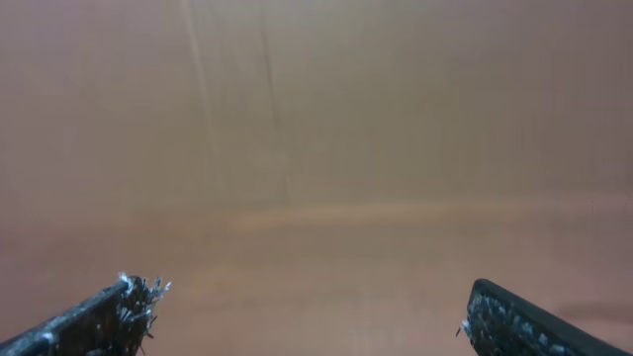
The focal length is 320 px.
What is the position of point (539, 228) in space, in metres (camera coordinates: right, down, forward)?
(0.319, 0.074, 0.450)

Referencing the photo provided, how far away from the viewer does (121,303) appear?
79 millimetres

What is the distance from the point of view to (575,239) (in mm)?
418

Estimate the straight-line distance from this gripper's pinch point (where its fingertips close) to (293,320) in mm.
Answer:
293

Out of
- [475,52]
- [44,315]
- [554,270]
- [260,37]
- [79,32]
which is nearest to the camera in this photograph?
[554,270]

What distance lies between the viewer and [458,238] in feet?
1.50

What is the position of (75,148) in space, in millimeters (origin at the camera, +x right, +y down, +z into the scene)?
(-533, -62, 711)

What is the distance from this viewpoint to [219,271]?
18.45 inches

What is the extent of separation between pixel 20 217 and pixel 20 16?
480mm

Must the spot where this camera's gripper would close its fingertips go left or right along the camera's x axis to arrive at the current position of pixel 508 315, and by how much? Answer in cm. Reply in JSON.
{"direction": "right", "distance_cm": 4.8}

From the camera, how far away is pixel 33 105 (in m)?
0.69

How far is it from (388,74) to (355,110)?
8.4 centimetres

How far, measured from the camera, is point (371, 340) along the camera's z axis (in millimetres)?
320

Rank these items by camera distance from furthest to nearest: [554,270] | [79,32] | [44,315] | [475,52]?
[79,32], [475,52], [44,315], [554,270]

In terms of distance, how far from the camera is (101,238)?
0.63 m

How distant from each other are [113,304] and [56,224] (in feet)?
2.80

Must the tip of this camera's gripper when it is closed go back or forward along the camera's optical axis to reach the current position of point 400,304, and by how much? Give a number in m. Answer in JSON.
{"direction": "forward", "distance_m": 0.264}

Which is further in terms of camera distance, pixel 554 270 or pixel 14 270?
pixel 14 270

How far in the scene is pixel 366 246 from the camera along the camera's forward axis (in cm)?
47.2

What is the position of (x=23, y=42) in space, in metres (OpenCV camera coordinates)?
(-0.585, -0.271, 0.642)

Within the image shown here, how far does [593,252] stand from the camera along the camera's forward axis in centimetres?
38.9

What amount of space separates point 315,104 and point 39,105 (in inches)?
23.77

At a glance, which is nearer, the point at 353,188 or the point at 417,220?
the point at 417,220

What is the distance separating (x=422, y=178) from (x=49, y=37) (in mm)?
785

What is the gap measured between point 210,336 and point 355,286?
0.18 metres

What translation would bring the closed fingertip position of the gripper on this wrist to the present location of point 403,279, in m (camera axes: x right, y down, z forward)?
(0.111, 0.093, 0.302)

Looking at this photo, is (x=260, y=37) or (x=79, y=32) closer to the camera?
(x=260, y=37)
